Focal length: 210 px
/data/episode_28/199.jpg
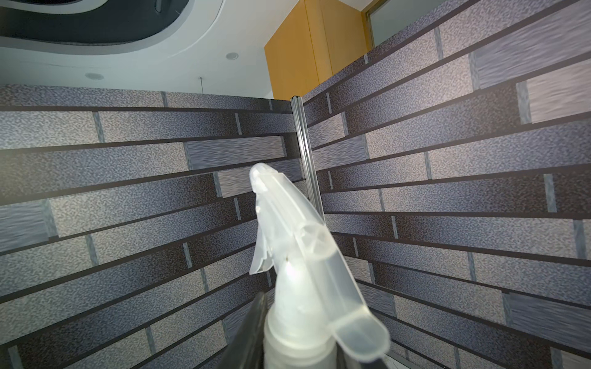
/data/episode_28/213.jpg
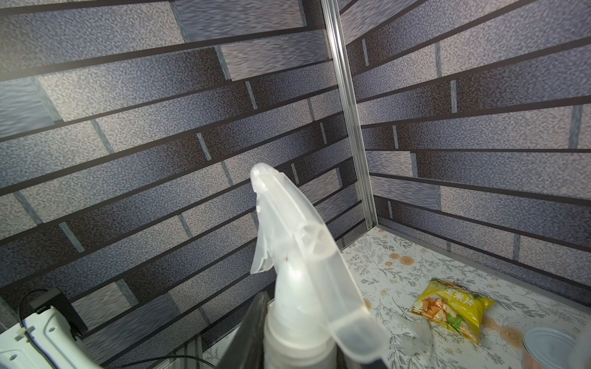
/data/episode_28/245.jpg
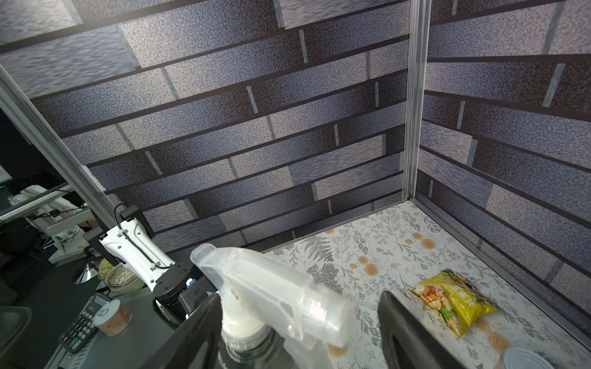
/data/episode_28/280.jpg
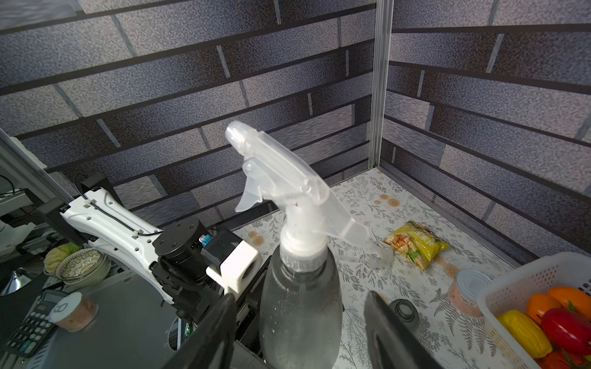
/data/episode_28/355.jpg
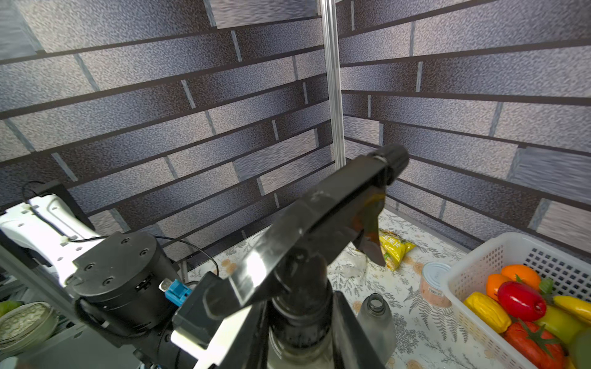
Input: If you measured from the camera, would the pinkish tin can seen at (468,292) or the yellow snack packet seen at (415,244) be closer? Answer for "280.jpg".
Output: The pinkish tin can.
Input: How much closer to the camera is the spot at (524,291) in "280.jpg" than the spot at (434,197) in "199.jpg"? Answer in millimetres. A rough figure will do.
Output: 135mm.
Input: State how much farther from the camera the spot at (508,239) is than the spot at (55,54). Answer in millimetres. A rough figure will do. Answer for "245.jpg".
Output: 82mm.
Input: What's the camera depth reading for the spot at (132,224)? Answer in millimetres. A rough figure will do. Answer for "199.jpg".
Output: 529mm.
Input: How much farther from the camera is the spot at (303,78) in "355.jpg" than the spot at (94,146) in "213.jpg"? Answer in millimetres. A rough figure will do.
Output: 294mm.
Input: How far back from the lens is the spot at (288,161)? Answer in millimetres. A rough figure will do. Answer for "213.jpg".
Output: 680mm.
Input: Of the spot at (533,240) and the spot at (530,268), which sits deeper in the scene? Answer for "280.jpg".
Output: The spot at (533,240).
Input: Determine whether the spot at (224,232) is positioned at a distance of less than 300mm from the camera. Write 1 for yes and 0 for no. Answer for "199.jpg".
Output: 0
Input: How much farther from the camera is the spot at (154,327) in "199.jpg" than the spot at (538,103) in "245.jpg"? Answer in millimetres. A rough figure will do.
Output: 137mm.
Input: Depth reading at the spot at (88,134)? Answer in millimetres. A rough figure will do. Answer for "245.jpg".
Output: 537mm.
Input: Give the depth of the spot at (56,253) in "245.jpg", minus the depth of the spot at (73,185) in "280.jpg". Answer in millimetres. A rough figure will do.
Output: 420mm.
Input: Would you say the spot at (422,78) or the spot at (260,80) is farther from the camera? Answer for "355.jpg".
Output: The spot at (260,80).
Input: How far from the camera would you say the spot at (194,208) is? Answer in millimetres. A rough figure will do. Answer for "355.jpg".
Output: 699mm.
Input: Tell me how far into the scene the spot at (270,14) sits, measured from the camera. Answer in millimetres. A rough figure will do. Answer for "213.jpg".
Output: 584mm.
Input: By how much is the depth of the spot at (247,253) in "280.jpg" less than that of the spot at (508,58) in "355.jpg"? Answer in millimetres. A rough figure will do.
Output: 222mm.
